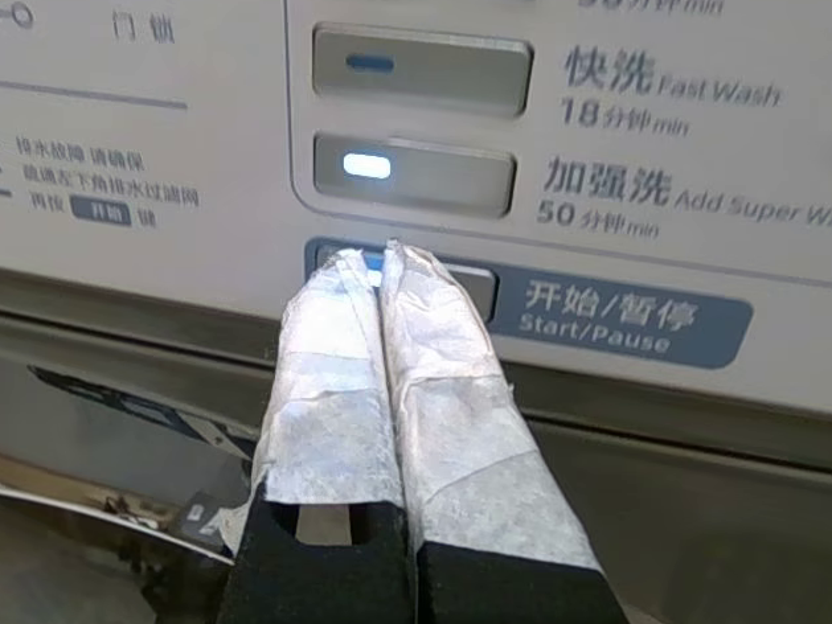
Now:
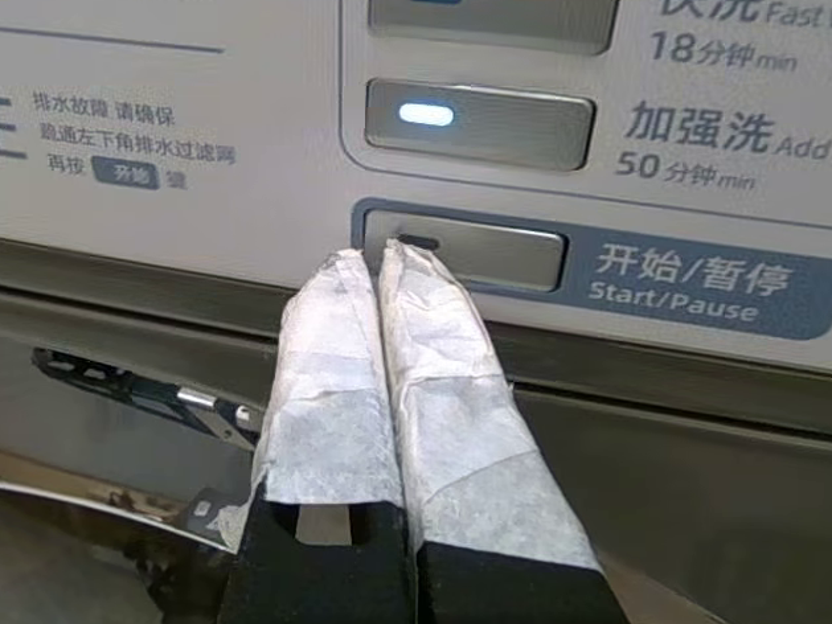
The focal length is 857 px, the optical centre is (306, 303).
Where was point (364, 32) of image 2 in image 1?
[309, 93]
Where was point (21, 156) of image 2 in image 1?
[7, 194]
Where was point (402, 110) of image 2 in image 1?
[346, 160]
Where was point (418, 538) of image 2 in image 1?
on the gripper
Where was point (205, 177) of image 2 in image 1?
[173, 216]
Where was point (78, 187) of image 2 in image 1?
[58, 222]
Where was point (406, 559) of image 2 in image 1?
on the gripper
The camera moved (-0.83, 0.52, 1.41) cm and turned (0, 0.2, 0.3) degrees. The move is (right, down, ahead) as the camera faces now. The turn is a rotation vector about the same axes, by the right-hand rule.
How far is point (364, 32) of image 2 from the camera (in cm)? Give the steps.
Match in image 1: (309, 93)
Lens distortion: small
Without the rotation = (309, 93) rotated by (0, -0.2, -0.3) degrees = (305, 93)
Parallax in y = 93 - 32 = 61 px
Pixels from centre = 93 - 303 = -210 px
Depth = (focal length * move down - pixels from centre * move ahead) / parallax = (857 * 0.52 - (-210) * 1.41) / 61 = (445.64 - (-296.1)) / 61 = 741.74 / 61 = 12.2 cm
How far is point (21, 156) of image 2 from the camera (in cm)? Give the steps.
Match in image 1: (7, 194)
Lens distortion: small
Without the rotation = (7, 194) rotated by (0, -0.2, -0.3) degrees = (3, 195)
Parallax in y = 195 - 156 = 39 px
Pixels from centre = 195 - 303 = -108 px
Depth = (focal length * move down - pixels from centre * move ahead) / parallax = (857 * 0.52 - (-108) * 1.41) / 39 = (445.64 - (-152.28)) / 39 = 597.92 / 39 = 15.3 cm
